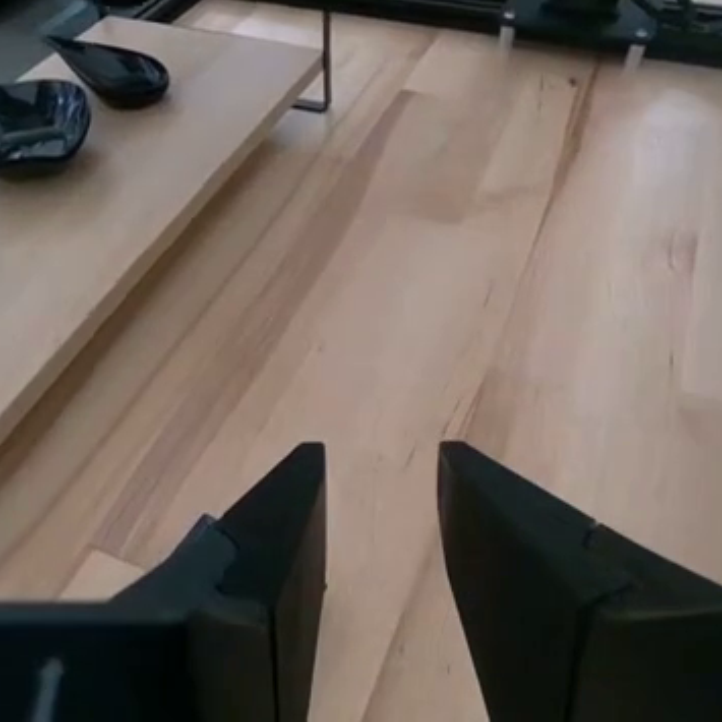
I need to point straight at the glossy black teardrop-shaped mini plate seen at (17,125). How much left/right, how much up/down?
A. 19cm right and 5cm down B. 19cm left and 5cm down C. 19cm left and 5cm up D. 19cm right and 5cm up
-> C. 19cm left and 5cm up
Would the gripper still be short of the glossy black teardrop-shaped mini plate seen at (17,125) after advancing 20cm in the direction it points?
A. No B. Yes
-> B. Yes
